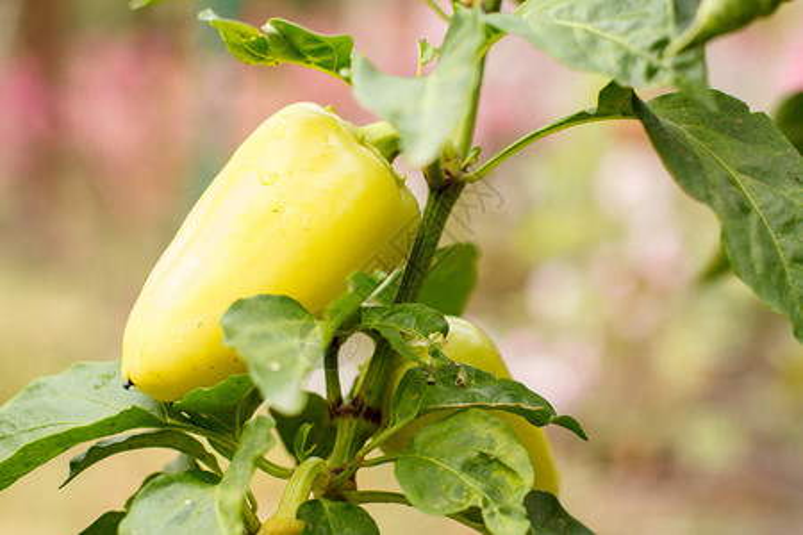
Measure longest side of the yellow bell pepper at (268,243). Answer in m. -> 0.10 metres
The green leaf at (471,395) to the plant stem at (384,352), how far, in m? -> 0.04 metres
